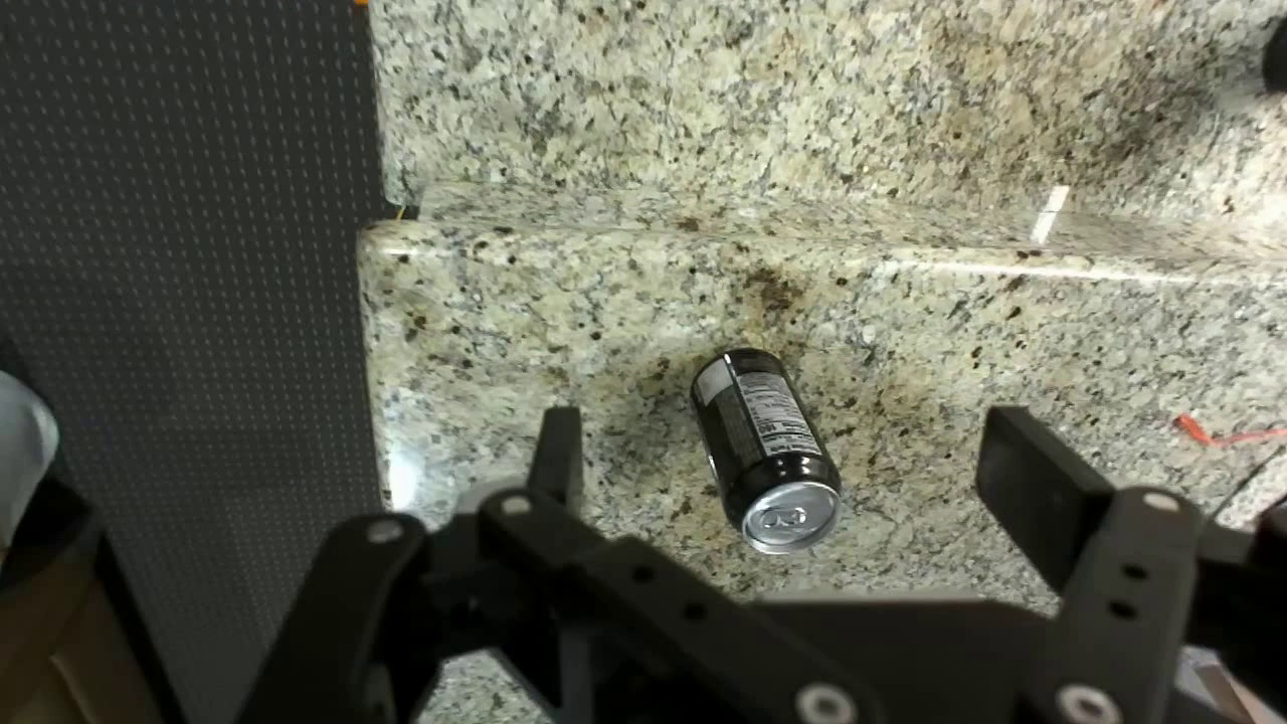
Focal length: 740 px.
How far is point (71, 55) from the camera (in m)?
1.120
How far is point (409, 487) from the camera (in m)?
0.489
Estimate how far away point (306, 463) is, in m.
1.640
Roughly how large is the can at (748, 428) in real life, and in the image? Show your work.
True size ≈ 12.3 cm
Edges: (713, 360), (809, 545)
Size in pixels = √((809 − 713)² + (545 − 360)²) = 208 px
